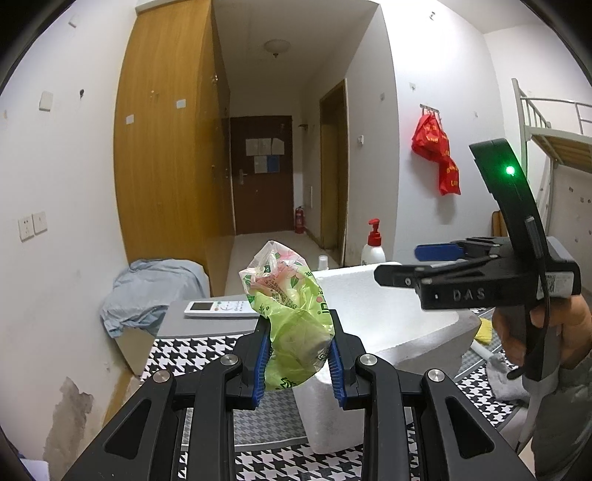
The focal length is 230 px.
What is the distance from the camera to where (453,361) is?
0.173 m

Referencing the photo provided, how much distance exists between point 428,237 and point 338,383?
5.861 ft

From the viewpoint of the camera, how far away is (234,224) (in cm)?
380.9

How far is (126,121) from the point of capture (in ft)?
3.044

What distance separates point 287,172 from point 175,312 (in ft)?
11.794

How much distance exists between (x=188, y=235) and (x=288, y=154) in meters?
2.851

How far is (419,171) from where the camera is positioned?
4.408ft

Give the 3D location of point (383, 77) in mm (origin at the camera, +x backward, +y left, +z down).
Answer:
(-1183, -626, -1314)

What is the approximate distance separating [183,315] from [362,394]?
1.617 feet

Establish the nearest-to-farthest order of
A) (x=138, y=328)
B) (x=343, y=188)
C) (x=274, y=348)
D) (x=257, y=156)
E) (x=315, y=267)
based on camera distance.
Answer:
1. (x=274, y=348)
2. (x=138, y=328)
3. (x=343, y=188)
4. (x=315, y=267)
5. (x=257, y=156)

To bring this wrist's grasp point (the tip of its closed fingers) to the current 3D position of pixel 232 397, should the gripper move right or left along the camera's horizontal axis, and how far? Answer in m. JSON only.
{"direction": "left", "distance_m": 0.022}

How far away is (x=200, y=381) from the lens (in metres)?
0.065

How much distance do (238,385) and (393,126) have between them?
1655 mm

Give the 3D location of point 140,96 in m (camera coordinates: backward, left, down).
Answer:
(-0.888, 0.984, -1.003)

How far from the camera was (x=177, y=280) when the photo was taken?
1.115 metres

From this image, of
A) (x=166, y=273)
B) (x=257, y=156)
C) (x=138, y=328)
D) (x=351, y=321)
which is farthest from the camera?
(x=257, y=156)

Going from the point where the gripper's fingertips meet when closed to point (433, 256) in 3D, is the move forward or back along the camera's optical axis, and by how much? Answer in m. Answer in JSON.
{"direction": "forward", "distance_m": 0.082}

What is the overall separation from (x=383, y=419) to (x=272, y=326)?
0.062 meters

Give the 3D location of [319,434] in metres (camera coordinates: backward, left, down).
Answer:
(-0.162, -0.020, 0.162)

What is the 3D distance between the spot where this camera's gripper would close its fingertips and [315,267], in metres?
2.459

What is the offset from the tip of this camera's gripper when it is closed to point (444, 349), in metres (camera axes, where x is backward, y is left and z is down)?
(-0.024, -0.126, 0.044)

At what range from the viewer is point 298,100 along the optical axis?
325.5cm

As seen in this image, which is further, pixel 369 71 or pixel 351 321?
pixel 369 71

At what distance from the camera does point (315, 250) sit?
10.151ft

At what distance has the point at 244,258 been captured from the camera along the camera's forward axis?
2874 mm

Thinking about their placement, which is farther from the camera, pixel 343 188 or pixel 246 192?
pixel 246 192
